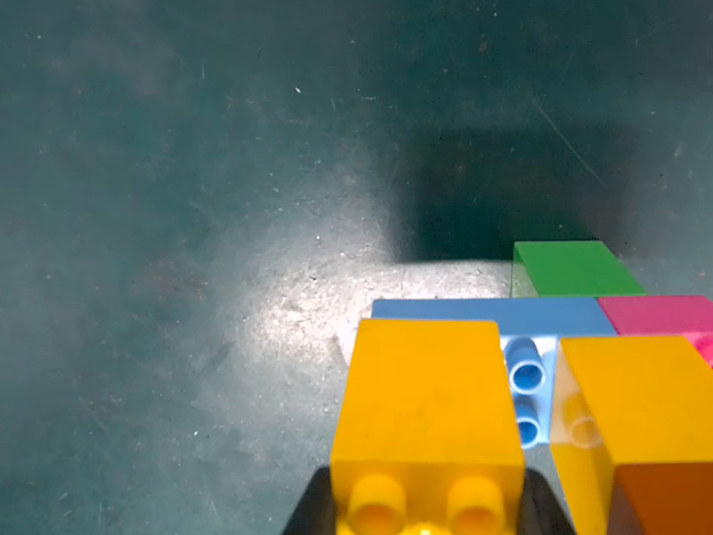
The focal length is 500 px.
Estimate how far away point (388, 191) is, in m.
0.169
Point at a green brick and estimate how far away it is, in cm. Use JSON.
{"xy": [557, 269], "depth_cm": 15.2}
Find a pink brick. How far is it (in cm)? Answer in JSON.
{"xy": [642, 316], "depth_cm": 12.5}
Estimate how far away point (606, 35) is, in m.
0.155
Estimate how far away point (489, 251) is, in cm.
17.6
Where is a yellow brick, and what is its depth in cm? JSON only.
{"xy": [427, 459], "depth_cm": 8.1}
